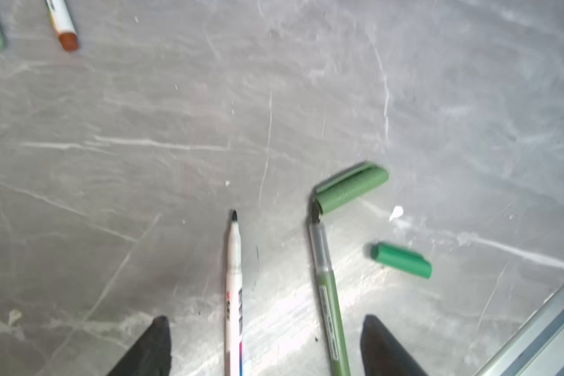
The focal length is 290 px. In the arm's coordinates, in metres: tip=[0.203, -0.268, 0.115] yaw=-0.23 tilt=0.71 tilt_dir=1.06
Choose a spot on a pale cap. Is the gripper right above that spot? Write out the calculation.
Pale cap: at (350, 186)
Going straight down, the gripper lands at: (235, 285)
Error right in the picture ≈ 0.079 m
Error up in the picture ≈ 0.058 m
Picture right, in the arm's axes = (cos(yaw), sin(yaw)) = (cos(-0.23), sin(-0.23)) = (0.974, -0.228)
Picture up, in the arm's axes = (-sin(yaw), cos(yaw)) = (0.228, 0.974)
Move = error right × picture right + error up × picture up = 0.079 × (0.974, -0.228) + 0.058 × (0.228, 0.974) = (0.090, 0.038) m
Goal = tip + move = (0.203, -0.268) + (0.090, 0.038) = (0.293, -0.230) m
Distance to move = √(0.090² + 0.038²) = 0.098 m
Lined up (within 0.02 m)? 0.098 ≥ 0.02, so no
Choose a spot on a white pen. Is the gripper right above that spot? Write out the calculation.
White pen: at (234, 318)
Going straight down, the gripper lands at: (235, 285)
Error right in the picture ≈ 0.000 m
Error up in the picture ≈ -0.017 m
Picture right, in the arm's axes = (cos(yaw), sin(yaw)) = (cos(-0.23), sin(-0.23)) = (0.974, -0.228)
Picture up, in the arm's axes = (-sin(yaw), cos(yaw)) = (0.228, 0.974)
Move = error right × picture right + error up × picture up = 0.000 × (0.974, -0.228) + (-0.017) × (0.228, 0.974) = (-0.004, -0.017) m
Goal = tip + move = (0.203, -0.268) + (-0.004, -0.017) = (0.199, -0.285) m
Distance to move = √((-0.004)² + (-0.017)²) = 0.017 m
Lined up (within 0.02 m)? 0.017 < 0.02, so yes
